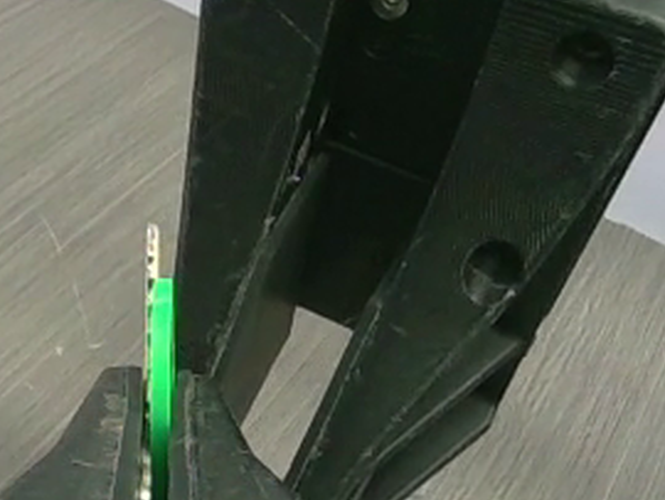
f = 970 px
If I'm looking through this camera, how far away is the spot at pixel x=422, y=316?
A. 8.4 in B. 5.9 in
B.
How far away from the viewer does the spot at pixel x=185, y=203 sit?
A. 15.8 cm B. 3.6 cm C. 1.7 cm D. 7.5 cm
A.
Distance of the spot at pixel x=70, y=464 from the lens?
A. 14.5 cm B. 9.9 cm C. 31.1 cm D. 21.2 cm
B.
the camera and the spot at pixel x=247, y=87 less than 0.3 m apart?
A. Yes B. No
A.
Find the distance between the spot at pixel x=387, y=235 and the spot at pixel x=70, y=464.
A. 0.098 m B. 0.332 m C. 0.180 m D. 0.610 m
A.
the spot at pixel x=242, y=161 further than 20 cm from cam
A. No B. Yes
A.
